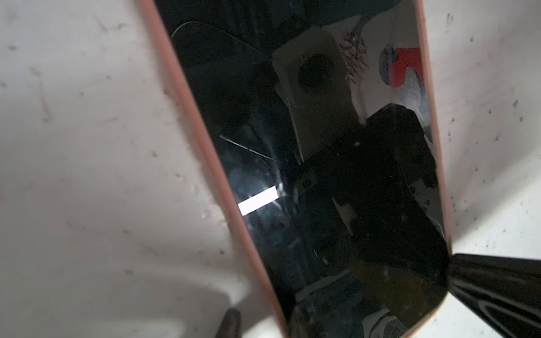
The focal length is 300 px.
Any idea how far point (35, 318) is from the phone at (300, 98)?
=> My estimate is 8.5 centimeters.
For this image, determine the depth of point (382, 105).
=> Its depth is about 9.9 centimeters.
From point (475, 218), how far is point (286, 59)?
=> Approximately 12.1 centimeters.
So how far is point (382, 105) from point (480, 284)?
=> Close to 7.1 centimeters.
